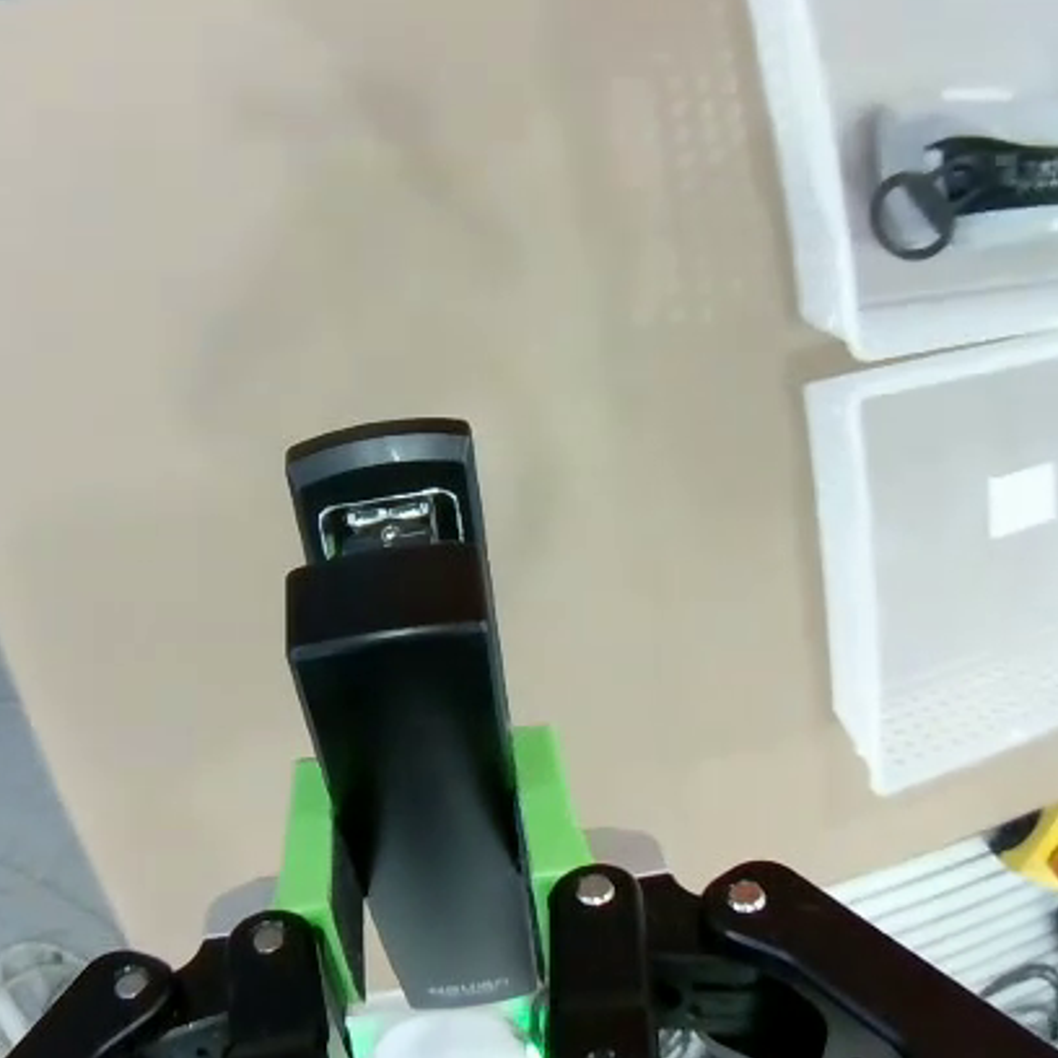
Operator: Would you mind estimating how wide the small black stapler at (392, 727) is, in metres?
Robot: 0.026
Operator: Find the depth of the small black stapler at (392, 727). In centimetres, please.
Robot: 12.2
